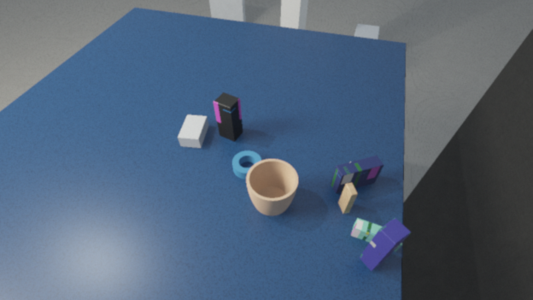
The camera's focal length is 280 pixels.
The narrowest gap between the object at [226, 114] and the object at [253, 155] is 48 millimetres.
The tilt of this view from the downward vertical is 42 degrees.
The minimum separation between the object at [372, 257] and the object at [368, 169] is 113 millimetres.
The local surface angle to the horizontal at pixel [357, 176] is 89 degrees.
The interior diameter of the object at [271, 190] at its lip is 76 millimetres.
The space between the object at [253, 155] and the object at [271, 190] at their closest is 23 millimetres.
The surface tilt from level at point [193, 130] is 0 degrees.
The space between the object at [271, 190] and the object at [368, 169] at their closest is 75 millimetres.
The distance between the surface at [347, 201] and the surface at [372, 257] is 98 millimetres.
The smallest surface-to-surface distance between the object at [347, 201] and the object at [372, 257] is 70 millimetres.
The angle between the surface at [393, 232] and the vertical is 90 degrees.
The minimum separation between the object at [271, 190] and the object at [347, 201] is 78 millimetres.
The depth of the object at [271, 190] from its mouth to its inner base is 63 millimetres.
